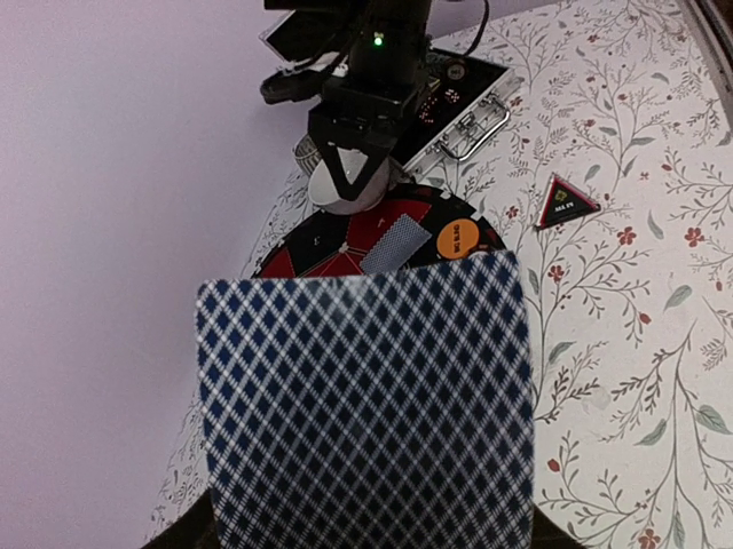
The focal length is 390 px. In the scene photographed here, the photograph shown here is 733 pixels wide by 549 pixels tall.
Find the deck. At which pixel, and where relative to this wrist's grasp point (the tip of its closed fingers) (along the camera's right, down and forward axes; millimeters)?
(367, 413), offset (0, -28, -32)

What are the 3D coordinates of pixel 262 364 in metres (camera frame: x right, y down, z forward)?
(-0.017, 0.016, 0.064)

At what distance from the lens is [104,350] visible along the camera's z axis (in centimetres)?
48.7

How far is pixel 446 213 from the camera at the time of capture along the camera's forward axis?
0.432 m

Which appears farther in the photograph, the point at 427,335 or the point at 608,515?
the point at 608,515

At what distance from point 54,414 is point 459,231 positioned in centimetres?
60.7

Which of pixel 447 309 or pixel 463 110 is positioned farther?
pixel 463 110

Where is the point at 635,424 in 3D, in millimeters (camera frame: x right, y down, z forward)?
(195, 112, 218)

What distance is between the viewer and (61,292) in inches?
17.40

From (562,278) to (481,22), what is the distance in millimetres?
564

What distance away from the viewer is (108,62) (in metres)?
0.469

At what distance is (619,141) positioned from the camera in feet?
1.079

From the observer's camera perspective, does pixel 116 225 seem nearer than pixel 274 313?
No

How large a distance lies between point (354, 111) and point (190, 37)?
1.685 feet

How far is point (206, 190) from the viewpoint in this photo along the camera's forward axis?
614mm

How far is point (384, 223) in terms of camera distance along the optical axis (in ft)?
1.608

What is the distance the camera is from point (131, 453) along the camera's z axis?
501mm

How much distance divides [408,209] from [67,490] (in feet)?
2.163
